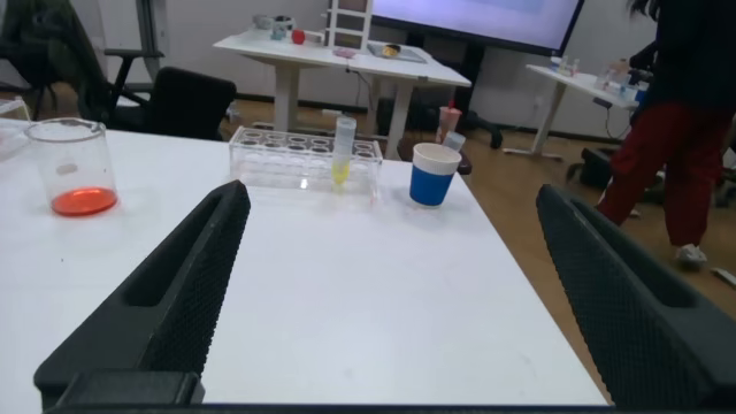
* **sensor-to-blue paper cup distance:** 56.9 centimeters
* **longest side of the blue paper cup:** 10.0 centimeters
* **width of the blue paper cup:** 6.3 centimeters
